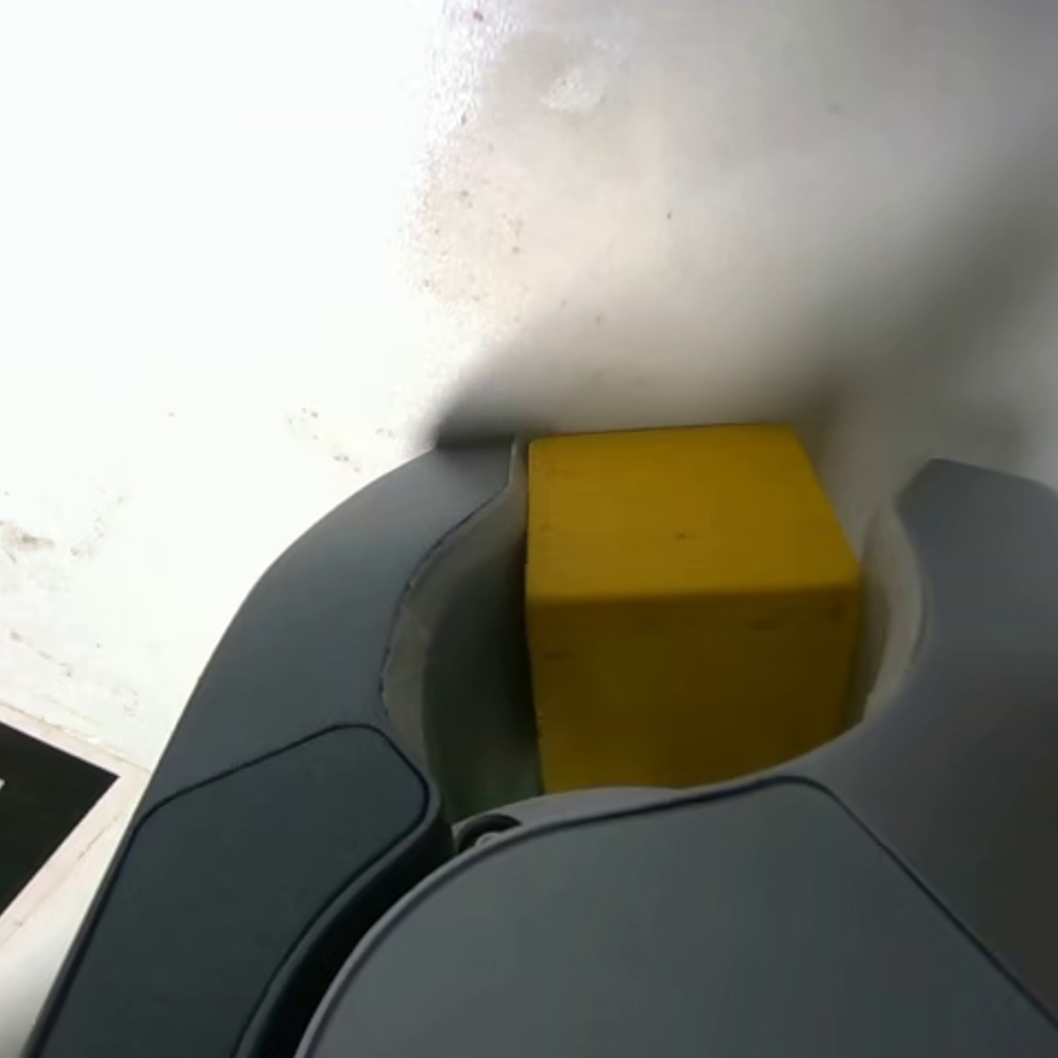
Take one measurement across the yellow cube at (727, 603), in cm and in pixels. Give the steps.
Actual size ~ 3.9 cm
Opposite edges: (525, 614), (862, 597)
Apparent size = sqrt((862 - 525)**2 + (614 - 597)**2) = 337 px
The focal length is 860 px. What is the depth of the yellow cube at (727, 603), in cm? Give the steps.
Distance from the camera = focal length * actual size / apparent size = 860 * 3.9 / 337 = 10.0 cm
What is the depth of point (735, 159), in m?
0.110
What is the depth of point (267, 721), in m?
0.077
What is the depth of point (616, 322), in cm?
12.3
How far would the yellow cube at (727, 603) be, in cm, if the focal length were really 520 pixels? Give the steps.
Distance from the camera = focal length * actual size / apparent size = 520 * 3.9 / 337 = 6.0 cm
